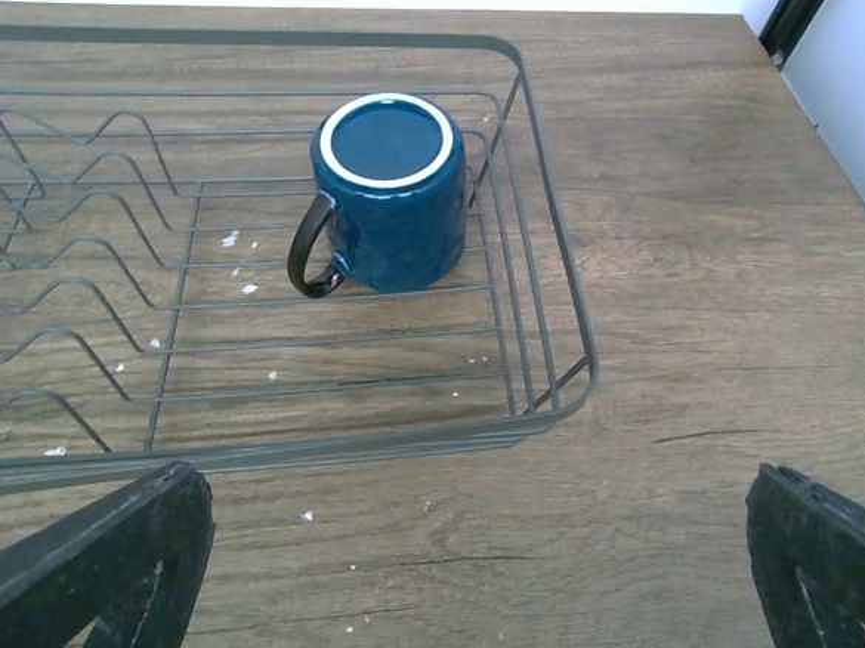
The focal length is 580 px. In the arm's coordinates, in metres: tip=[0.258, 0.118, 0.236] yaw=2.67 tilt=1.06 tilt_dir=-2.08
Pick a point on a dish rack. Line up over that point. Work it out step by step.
Dish rack: pixel (163, 343)
Spot straight below the gripper: (447, 630)
Gap right in the image ≈ -0.178 m
Gap up in the image ≈ 0.146 m
Image right, in the arm's axes = (cos(yaw), sin(yaw)) = (cos(2.67), sin(2.67)) = (-0.891, 0.454)
Image up, in the arm's axes = (-sin(yaw), cos(yaw)) = (-0.454, -0.891)
Move = gap right × image right + gap up × image up = -0.178 × (-0.891, 0.454) + 0.146 × (-0.454, -0.891) = (0.092, -0.211) m
Goal = tip + move = (0.258, 0.118) + (0.092, -0.211) = (0.350, -0.093) m
Length of the move = √(0.092² + (-0.211)²) = 0.230 m
Lined up already (within 0.02 m)? 0.230 ≥ 0.02, so no
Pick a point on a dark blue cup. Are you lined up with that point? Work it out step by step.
Dark blue cup: pixel (389, 163)
Spot straight below the gripper: (447, 630)
Gap right in the image ≈ -0.041 m
Gap up in the image ≈ 0.203 m
Image right, in the arm's axes = (cos(yaw), sin(yaw)) = (cos(2.67), sin(2.67)) = (-0.891, 0.454)
Image up, in the arm's axes = (-sin(yaw), cos(yaw)) = (-0.454, -0.891)
Move = gap right × image right + gap up × image up = -0.041 × (-0.891, 0.454) + 0.203 × (-0.454, -0.891) = (-0.056, -0.199) m
Goal = tip + move = (0.258, 0.118) + (-0.056, -0.199) = (0.202, -0.081) m
Length of the move = √((-0.056)² + (-0.199)²) = 0.207 m
Lined up (within 0.02 m)? 0.207 ≥ 0.02, so no
